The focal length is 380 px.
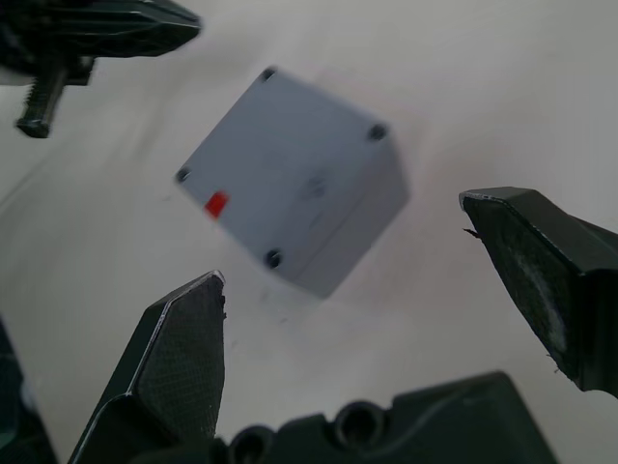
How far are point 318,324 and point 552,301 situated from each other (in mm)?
113

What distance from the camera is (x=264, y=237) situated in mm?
135

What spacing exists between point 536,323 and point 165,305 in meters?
0.077

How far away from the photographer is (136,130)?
0.249 metres

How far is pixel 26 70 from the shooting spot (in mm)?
194

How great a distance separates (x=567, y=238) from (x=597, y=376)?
0.081ft

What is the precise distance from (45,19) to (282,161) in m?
0.142

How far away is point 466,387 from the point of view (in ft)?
0.158

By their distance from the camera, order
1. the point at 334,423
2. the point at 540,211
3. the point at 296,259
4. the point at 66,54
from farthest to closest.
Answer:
1. the point at 66,54
2. the point at 296,259
3. the point at 540,211
4. the point at 334,423

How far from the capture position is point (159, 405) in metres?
0.066

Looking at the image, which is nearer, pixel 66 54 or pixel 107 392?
pixel 107 392

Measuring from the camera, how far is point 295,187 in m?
0.140

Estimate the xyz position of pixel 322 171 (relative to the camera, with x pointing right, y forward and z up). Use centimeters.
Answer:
(0.5, 14.1, 2.2)

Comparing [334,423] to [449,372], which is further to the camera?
[449,372]

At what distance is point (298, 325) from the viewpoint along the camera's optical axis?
172mm

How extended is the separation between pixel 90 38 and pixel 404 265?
18.8cm

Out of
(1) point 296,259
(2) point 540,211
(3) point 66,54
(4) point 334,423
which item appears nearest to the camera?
(4) point 334,423

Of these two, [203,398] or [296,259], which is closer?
[203,398]

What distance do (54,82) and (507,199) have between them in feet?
0.702

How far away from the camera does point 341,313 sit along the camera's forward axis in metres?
0.170

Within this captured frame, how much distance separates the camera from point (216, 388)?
0.085m

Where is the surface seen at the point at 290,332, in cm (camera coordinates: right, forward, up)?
(-0.9, 17.1, -4.6)

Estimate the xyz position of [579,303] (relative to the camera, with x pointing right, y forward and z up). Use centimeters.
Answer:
(4.5, 6.2, -1.2)
